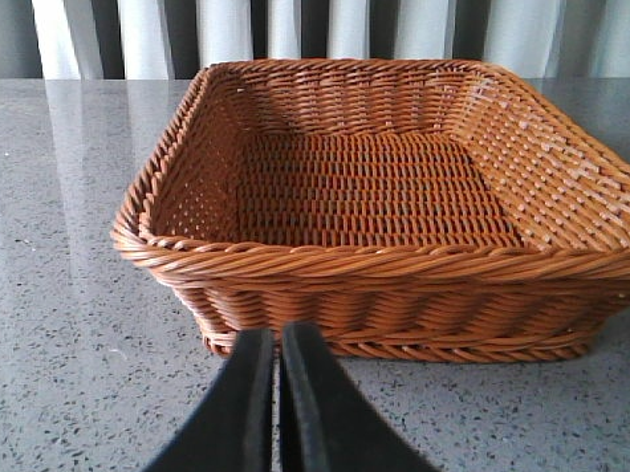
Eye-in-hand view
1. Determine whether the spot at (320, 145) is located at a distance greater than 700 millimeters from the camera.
no
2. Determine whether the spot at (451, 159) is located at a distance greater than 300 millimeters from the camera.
yes
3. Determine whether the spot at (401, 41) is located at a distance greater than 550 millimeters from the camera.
yes
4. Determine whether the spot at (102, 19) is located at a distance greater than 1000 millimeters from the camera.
no
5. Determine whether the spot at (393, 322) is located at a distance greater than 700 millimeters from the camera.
no
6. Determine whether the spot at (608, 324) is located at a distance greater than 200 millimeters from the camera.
yes
